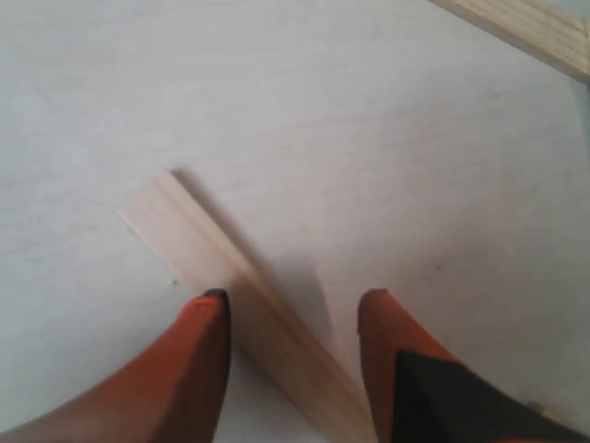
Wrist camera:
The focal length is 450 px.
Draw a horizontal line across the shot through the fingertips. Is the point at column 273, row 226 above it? Yes.
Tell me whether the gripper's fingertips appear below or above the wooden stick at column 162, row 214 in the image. Below.
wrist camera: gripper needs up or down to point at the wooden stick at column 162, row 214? Up.
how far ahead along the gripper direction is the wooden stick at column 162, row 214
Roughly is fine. 0.02 meters.
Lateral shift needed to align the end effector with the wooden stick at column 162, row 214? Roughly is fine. 0.04 meters to the left.
